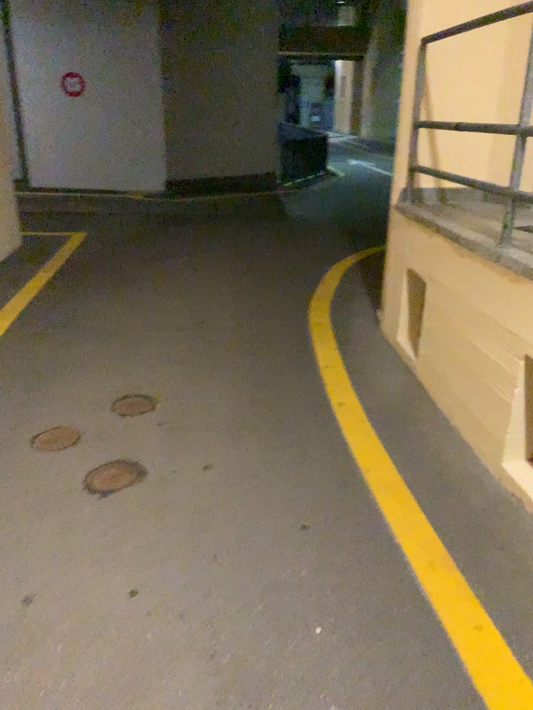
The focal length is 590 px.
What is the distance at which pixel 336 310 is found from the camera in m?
4.57

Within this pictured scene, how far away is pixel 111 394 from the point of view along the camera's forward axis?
3242 millimetres

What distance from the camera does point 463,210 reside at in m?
3.30

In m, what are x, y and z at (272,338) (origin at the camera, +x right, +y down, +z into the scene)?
(0.05, -0.06, 4.03)

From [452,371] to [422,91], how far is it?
69.0 inches

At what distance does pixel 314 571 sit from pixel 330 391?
1.41 m

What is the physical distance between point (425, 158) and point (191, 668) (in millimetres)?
3252

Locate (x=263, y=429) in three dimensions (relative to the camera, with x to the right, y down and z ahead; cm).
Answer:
(-1, 41, 290)

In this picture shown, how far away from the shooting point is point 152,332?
4.12m

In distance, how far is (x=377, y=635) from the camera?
175 centimetres

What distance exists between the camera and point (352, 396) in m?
3.24

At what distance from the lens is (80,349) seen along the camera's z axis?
383 cm

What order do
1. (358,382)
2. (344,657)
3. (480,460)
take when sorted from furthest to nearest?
(358,382) > (480,460) > (344,657)

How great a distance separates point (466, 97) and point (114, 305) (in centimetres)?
291

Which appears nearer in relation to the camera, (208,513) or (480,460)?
(208,513)

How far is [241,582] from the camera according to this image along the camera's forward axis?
195 centimetres

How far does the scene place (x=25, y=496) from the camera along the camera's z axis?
7.79 feet

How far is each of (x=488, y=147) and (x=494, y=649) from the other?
2747 millimetres

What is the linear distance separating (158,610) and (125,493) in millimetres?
646

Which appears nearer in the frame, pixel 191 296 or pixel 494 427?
pixel 494 427

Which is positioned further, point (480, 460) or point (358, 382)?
point (358, 382)

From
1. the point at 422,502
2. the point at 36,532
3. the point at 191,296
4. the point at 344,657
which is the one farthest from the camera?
the point at 191,296

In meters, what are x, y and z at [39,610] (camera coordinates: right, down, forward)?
(-0.70, 0.82, 1.83)
